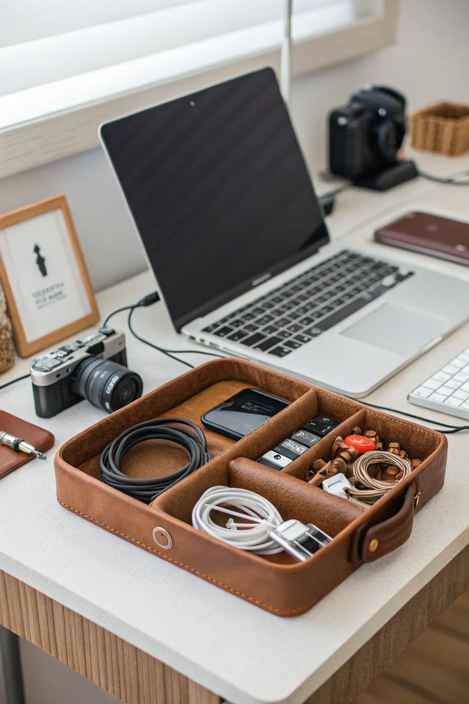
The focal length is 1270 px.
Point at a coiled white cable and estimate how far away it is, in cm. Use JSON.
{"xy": [246, 530], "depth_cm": 105.0}
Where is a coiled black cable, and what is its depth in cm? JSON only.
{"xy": [152, 433], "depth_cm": 117.0}
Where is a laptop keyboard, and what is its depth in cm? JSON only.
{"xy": [308, 304], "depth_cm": 143.3}
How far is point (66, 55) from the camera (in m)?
1.438
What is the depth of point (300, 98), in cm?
184.1
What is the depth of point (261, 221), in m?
1.495
